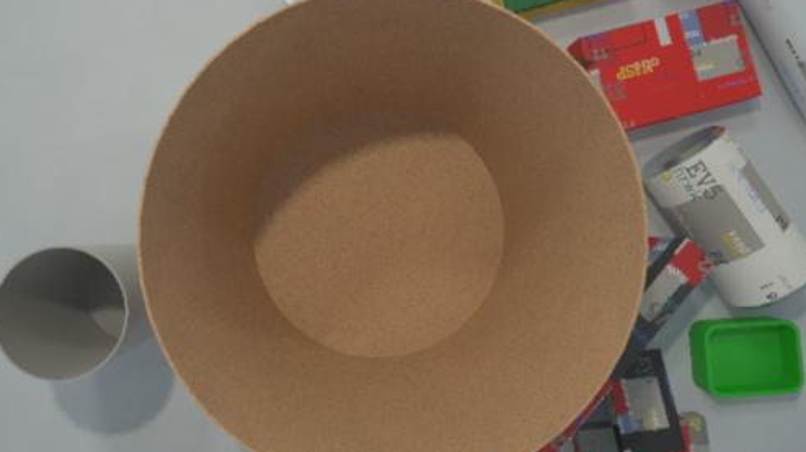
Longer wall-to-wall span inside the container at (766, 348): 65 mm
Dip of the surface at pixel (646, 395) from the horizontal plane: 18°
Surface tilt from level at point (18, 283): 90°
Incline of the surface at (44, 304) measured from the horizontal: 90°
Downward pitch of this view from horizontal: 86°
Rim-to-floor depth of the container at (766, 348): 19 mm
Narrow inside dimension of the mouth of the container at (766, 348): 47 mm
